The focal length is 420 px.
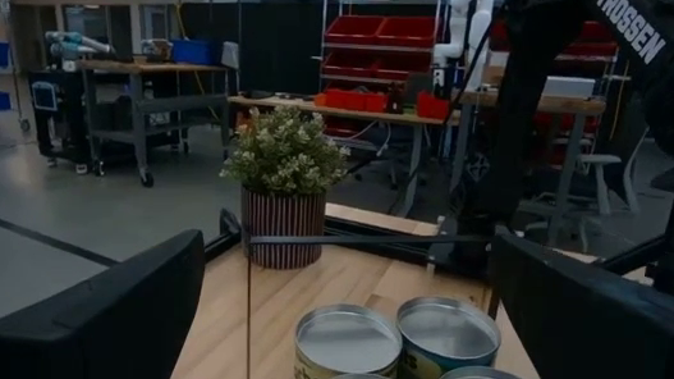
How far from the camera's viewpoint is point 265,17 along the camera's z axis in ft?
14.519

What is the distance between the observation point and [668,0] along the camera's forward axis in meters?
0.334

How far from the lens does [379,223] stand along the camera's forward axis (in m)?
0.805

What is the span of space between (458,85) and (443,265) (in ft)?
7.510

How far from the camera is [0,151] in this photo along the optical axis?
14.156 ft

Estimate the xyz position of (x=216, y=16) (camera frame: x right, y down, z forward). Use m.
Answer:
(-1.412, -2.032, 4.745)

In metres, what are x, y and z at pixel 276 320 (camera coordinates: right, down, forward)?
(-0.075, 0.161, 0.509)

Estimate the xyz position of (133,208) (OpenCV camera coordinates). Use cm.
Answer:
(-155.8, 14.1, 309.8)

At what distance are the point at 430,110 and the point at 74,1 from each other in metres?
4.628

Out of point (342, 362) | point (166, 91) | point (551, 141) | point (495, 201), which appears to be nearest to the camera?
point (342, 362)

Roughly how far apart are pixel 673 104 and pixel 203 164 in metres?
4.392

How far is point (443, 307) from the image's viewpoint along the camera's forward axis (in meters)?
0.302

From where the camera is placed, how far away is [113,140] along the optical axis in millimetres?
3829

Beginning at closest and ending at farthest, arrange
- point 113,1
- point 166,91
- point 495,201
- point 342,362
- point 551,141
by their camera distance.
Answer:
point 342,362 → point 495,201 → point 551,141 → point 166,91 → point 113,1

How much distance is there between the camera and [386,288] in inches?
23.63

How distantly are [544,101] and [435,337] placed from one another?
2447 millimetres

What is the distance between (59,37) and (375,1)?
297.8 cm

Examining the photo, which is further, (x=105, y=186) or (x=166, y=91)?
(x=166, y=91)

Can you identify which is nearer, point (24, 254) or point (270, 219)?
point (270, 219)

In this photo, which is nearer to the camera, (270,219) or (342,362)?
(342,362)

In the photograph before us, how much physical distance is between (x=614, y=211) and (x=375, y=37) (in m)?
2.447

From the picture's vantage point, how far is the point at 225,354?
444 mm

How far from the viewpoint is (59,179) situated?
3592 mm
